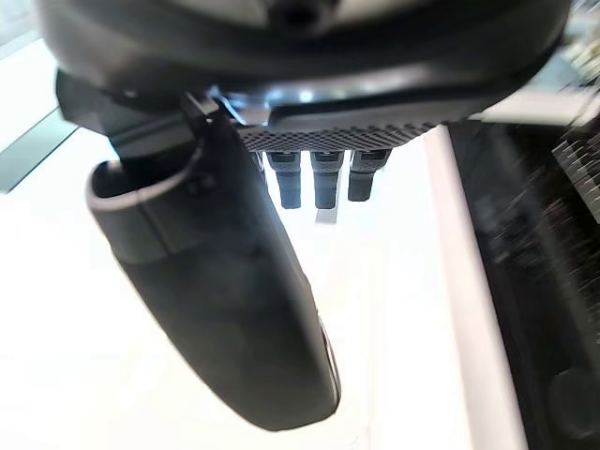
The z-distance from the camera to the spot at pixel (290, 334) is 2.7 inches.
The segment joining the spot at pixel (274, 314) and the spot at pixel (273, 344) has a length of 0.3 inches.
The z-distance from the camera to the spot at pixel (168, 325) is 2.4 inches.
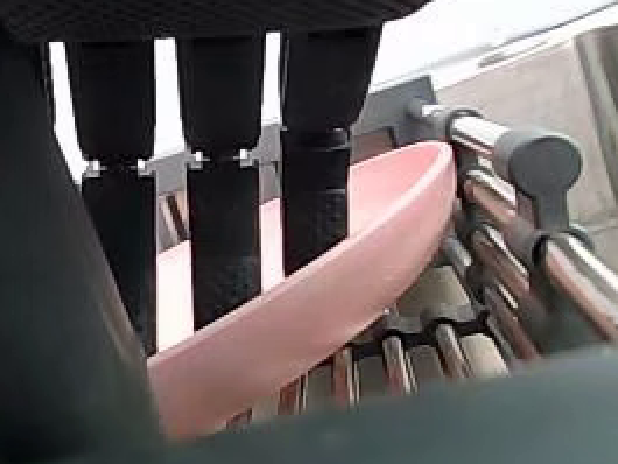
The z-distance from the camera to the spot at pixel (274, 10) is 3.1 inches.
The segment joining the spot at pixel (332, 171) and the spot at pixel (325, 229) has a length of 0.5 inches.
The z-distance from the camera to the spot at pixel (451, 164) is 6.6 inches.
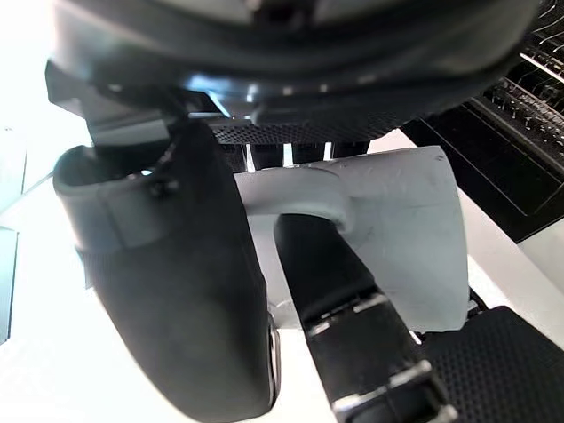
The z-distance from the camera to the spot at pixel (413, 262) is 3.4 inches.
The segment joining the spot at pixel (281, 130) and the spot at pixel (413, 262) has a length of 2.3 inches.
The z-distance from the camera to the spot at pixel (516, 350) is 5.4 inches.
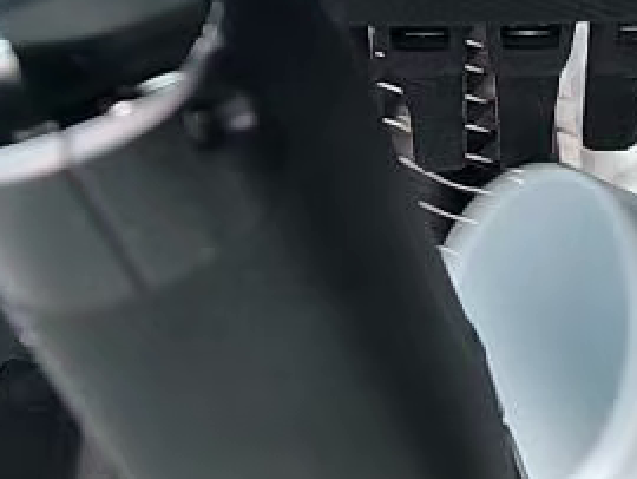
The z-distance from the camera to the spot at pixel (100, 31) is 2.1 inches.
The segment joining the spot at pixel (248, 444) and the spot at pixel (345, 265) has a length of 0.6 inches.
The z-distance from the camera to the spot at pixel (463, 340) is 2.6 inches.
